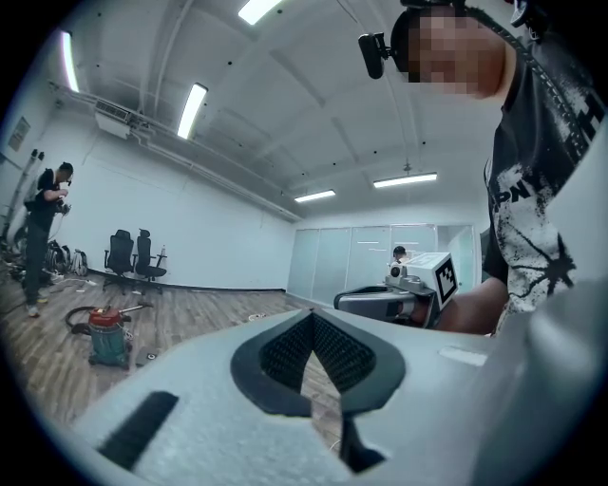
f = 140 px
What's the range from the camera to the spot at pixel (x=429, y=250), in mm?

2756 millimetres.

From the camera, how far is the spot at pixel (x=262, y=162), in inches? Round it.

150 inches.

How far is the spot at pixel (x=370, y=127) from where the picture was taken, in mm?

2300 millimetres.

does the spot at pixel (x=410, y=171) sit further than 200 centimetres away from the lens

Yes.

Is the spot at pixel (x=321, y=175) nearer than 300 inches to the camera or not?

Yes.

